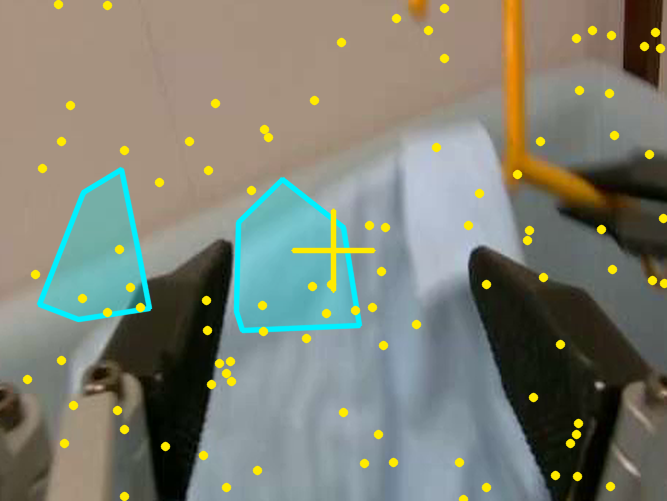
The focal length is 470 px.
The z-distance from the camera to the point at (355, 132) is 72.8 cm.
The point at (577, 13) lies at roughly 81.3 cm from the camera.
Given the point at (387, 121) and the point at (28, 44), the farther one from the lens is the point at (387, 121).
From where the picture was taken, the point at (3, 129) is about 55.1 cm away.
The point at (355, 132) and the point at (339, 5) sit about 13.8 cm from each other.
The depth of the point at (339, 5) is 68.1 cm.
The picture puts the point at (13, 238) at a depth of 58.0 cm.
